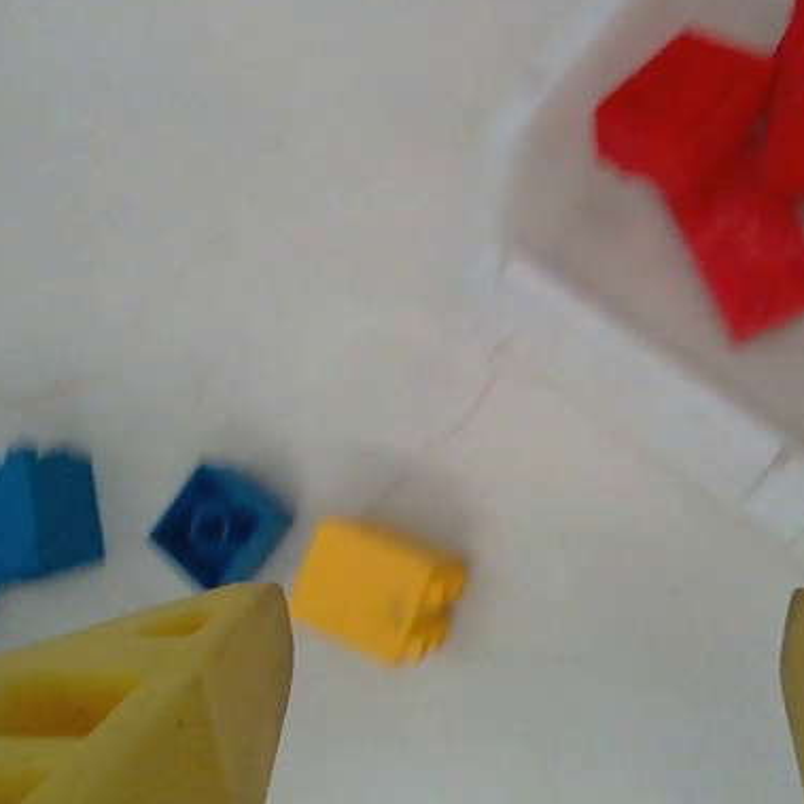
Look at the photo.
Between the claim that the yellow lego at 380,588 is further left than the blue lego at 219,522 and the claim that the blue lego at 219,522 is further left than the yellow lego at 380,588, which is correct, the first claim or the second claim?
the second claim
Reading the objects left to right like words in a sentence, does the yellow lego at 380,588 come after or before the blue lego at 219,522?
after
